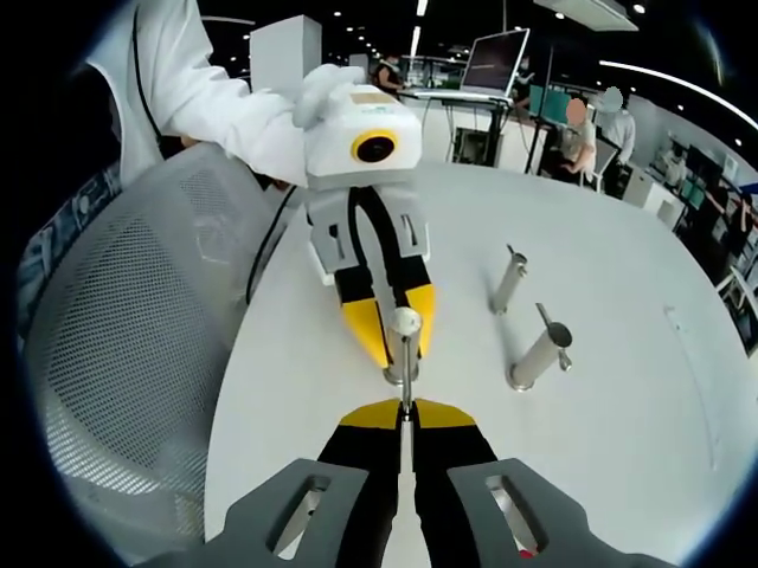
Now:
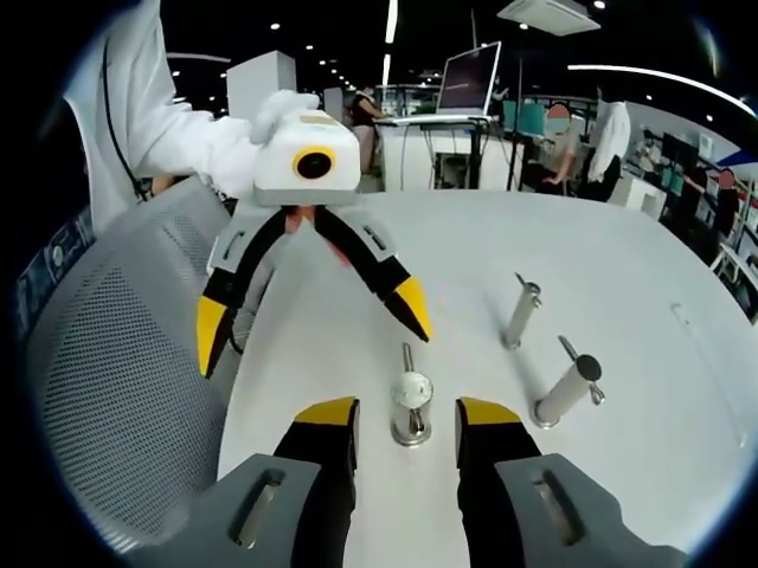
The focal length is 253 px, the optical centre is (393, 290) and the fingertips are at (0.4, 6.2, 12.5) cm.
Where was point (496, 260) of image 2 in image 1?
[499, 231]
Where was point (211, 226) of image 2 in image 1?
[234, 180]
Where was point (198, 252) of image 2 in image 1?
[220, 203]
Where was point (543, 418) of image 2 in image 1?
[517, 380]
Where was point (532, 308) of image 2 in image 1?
[518, 277]
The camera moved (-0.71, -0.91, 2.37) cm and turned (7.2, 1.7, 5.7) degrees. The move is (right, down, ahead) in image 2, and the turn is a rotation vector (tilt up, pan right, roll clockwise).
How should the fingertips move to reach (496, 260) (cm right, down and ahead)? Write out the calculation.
Match in image 1: (499, 231)
Lens distortion: small
Without the rotation = (499, 231) rotated by (-7.2, -1.7, -5.7) degrees = (483, 255)
Disparity in x = 483 - 496 = -13 px
Pixels from centre = 483 - 393 = 90 px
Depth = (focal length * move right - pixels from centre * move ahead) / disparity = (253 * (-0.71) - 90 * 2.37) / (-13) = (-179.63 - 213.3) / (-13) = -392.93 / (-13) = 30.2 cm
Right of the camera ~ 13.2 cm
Down from the camera ~ -3.7 cm
Offset = (right, down, depth) - fingertips = (13.2, -3.7, 30.2) - (0.4, 6.2, 12.5) = (12.8, -9.9, 17.7) cm
Between the fingers? no
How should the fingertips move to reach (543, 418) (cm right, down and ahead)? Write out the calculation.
Match in image 1: (517, 380)
Lens distortion: too large to triangulate
Depth ~ 13.3 cm
Right of the camera ~ 10.1 cm
Down from the camera ~ 8.7 cm
Offset = (right, down, depth) - fingertips = (10.1, 8.7, 13.3) - (0.4, 6.2, 12.5) = (9.7, 2.5, 0.8) cm
Between the fingers? no
